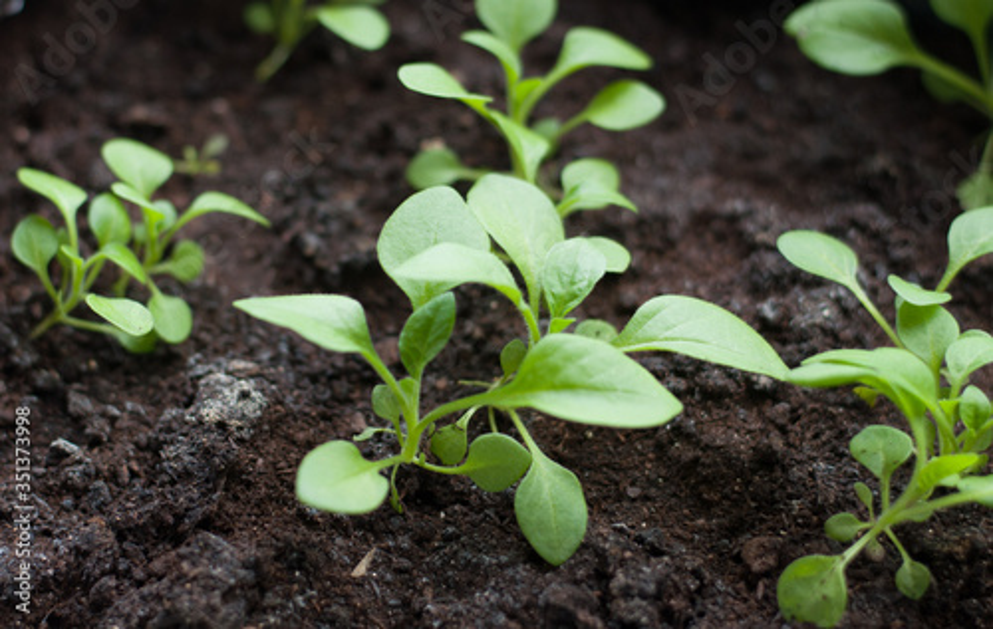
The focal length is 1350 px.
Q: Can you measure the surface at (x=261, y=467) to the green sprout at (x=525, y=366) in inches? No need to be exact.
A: 2in
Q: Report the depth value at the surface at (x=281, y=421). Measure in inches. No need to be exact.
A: 9in
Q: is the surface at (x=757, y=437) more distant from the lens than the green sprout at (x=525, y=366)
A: Yes
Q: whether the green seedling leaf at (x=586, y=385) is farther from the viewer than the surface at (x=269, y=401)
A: No
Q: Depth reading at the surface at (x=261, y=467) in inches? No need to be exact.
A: 9in
